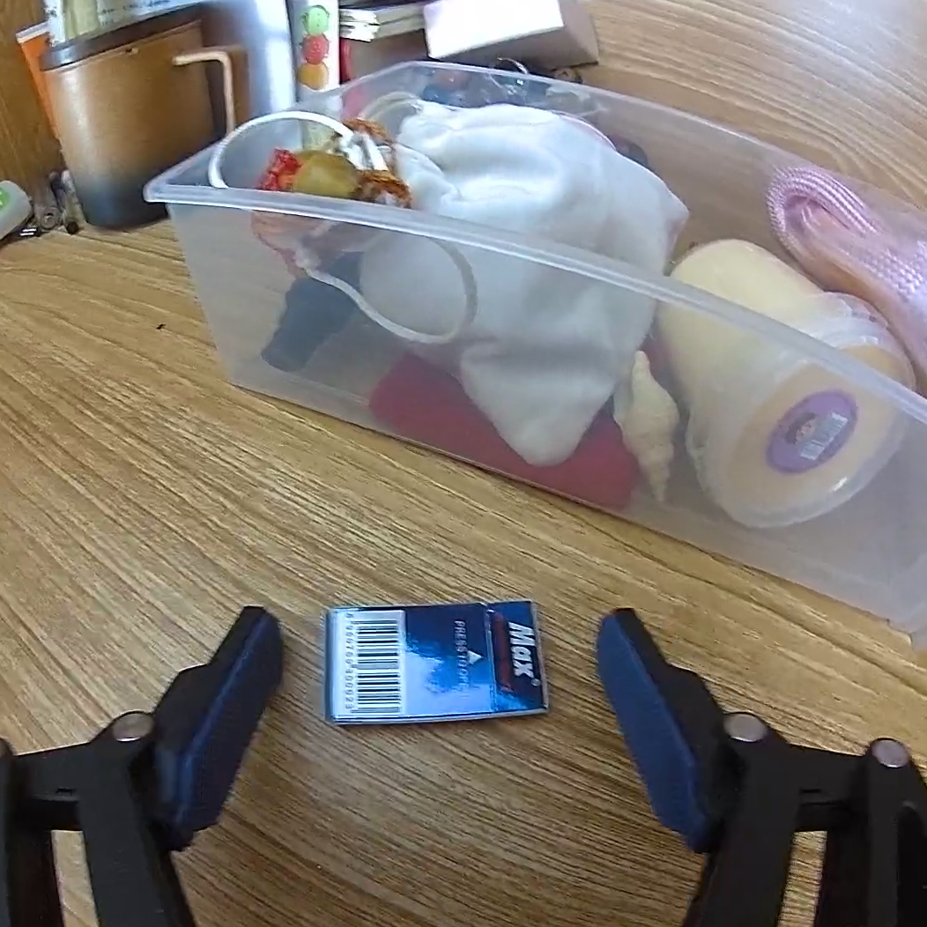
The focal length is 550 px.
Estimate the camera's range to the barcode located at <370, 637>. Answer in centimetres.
11.7
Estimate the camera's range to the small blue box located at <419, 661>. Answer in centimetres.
11.4
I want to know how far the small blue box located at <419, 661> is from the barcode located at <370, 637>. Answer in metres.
0.012
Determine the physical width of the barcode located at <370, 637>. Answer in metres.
0.013
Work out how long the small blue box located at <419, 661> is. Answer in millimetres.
48
